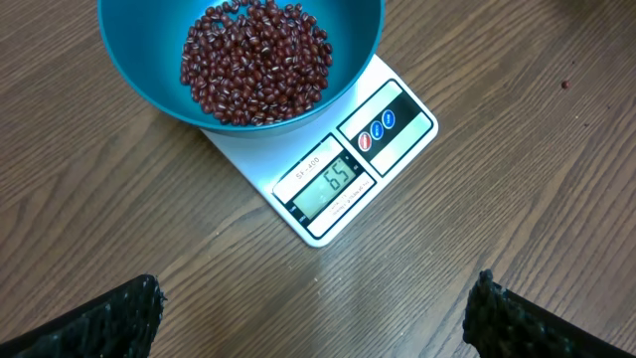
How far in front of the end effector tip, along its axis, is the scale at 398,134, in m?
0.189 metres.
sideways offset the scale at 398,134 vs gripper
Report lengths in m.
My estimate is 0.067 metres right.
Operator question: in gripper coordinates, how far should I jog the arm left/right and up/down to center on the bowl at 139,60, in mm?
Move the gripper 112 millimetres left and 51 millimetres up.
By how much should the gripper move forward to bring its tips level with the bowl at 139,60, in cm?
14.2 centimetres in the pointing direction.
